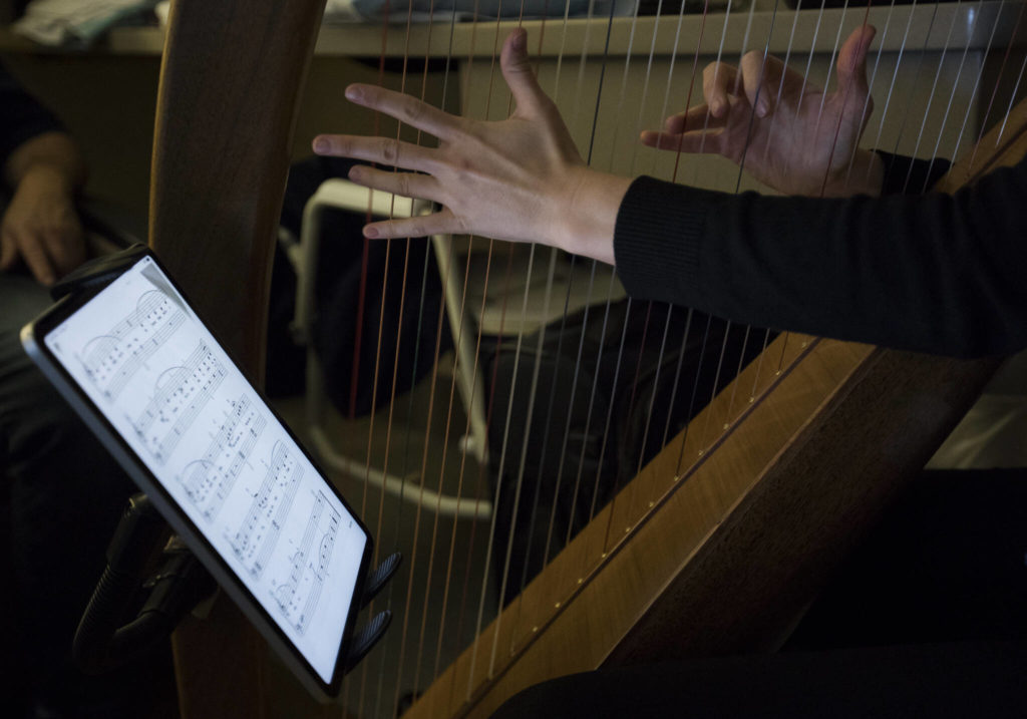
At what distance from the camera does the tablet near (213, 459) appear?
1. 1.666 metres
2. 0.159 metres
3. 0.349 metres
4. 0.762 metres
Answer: 4
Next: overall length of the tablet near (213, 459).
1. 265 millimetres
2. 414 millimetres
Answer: 1
